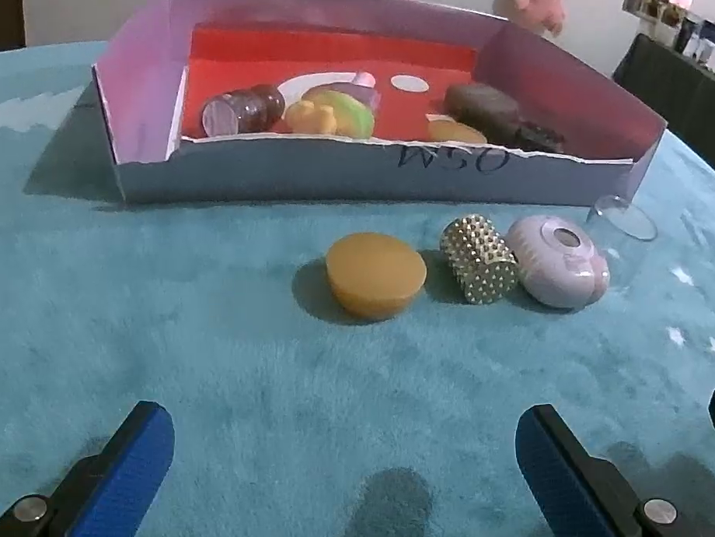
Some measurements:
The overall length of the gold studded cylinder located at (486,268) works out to 1.5 in.
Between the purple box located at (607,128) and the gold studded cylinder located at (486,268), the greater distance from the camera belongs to the purple box.
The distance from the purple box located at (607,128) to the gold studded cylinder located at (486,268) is 8.0 in.
